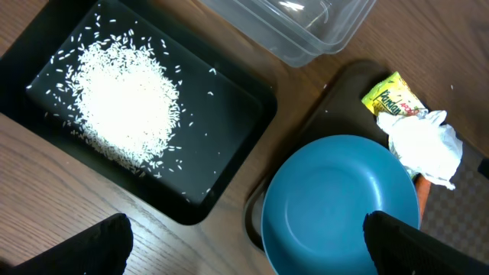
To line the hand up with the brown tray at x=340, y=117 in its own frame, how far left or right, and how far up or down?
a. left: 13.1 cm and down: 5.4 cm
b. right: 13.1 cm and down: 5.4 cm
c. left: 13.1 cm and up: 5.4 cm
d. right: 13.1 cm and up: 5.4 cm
b
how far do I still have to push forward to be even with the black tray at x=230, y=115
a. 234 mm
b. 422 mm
a
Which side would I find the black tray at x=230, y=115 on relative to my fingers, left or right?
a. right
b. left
b
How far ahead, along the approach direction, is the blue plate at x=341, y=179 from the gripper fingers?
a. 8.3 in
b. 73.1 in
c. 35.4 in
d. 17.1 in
a
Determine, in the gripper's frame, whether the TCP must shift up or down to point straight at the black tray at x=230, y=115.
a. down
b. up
a
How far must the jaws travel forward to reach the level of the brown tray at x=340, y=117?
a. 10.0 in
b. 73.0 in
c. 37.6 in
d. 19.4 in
a
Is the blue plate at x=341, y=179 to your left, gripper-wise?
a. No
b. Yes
a
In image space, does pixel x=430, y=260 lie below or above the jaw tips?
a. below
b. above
a
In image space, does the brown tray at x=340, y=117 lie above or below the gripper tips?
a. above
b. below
a
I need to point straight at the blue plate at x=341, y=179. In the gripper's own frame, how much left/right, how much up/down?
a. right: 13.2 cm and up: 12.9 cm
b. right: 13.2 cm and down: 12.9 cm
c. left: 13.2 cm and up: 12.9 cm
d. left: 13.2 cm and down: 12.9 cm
b
